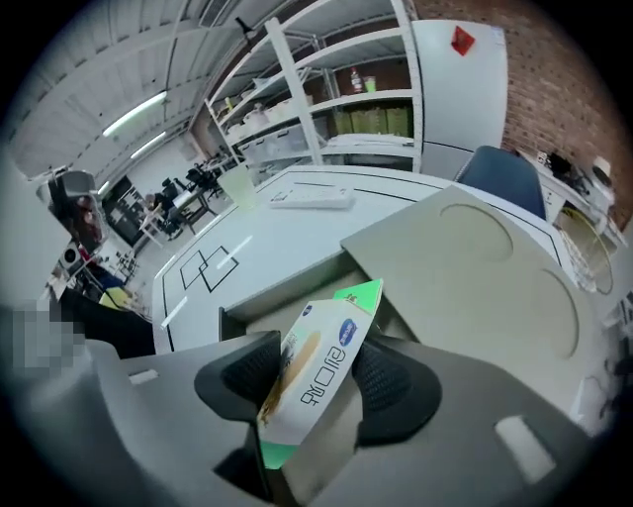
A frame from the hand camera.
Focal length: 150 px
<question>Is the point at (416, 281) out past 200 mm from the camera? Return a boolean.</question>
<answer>false</answer>
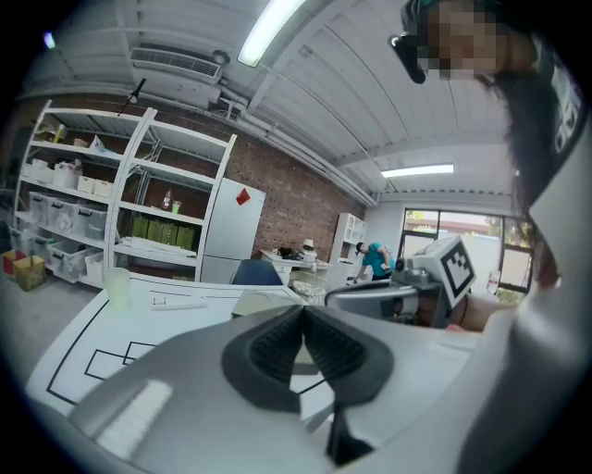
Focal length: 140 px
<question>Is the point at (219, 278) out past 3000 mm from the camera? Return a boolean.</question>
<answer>false</answer>
